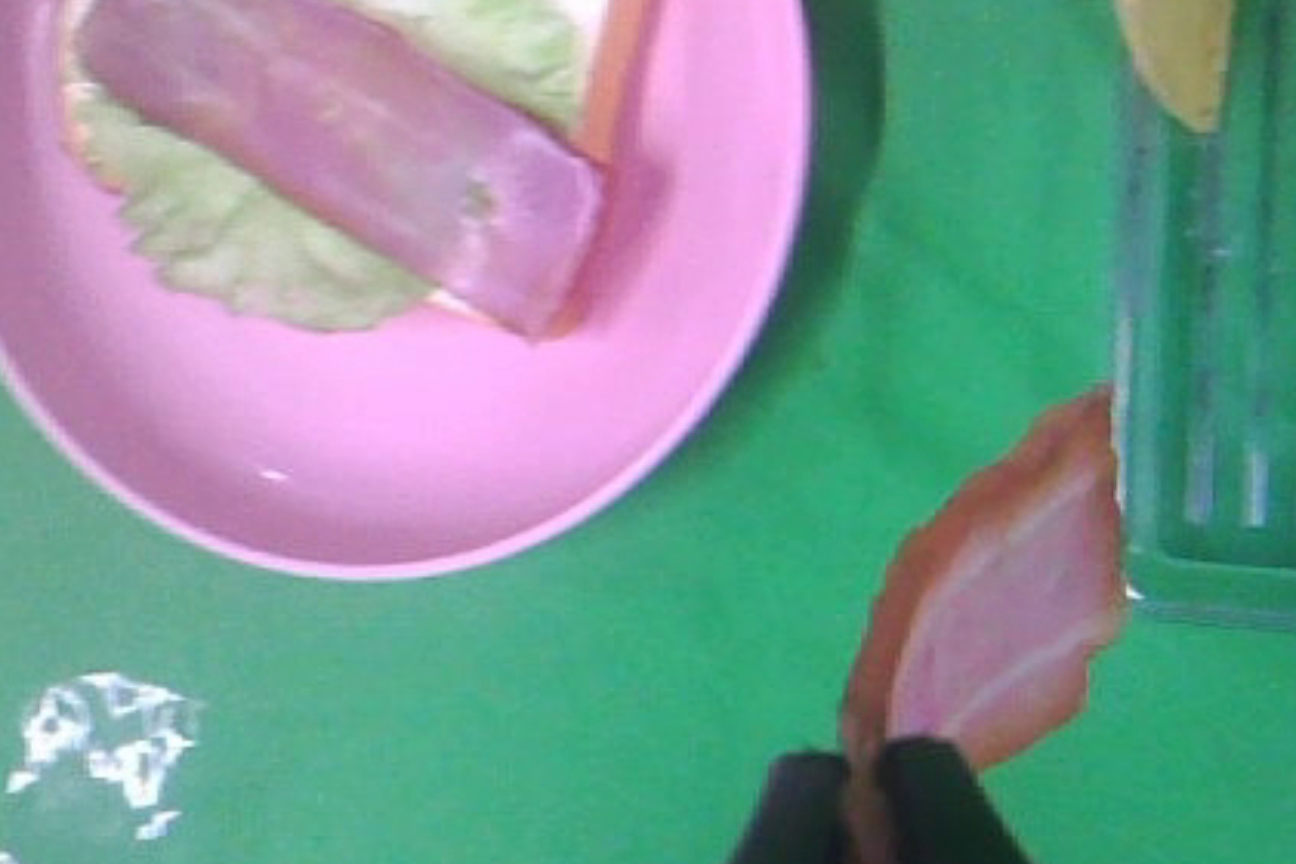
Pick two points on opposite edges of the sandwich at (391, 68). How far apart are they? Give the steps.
Physical span ~ 13.2 cm
Edges: (61, 19), (625, 103)
Span in pixels = sqrt((625 - 61)**2 + (103 - 19)**2) = 570 px
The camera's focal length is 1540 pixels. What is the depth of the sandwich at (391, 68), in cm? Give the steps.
Distance from the camera = focal length * physical span / span in pixels = 1540 * 13.2 / 570 = 35.7 cm
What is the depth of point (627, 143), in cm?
34.6
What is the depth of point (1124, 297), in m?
0.325
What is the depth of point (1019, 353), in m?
0.331
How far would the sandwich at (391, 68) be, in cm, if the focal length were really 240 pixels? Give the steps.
Distance from the camera = focal length * physical span / span in pixels = 240 * 13.2 / 570 = 5.6 cm
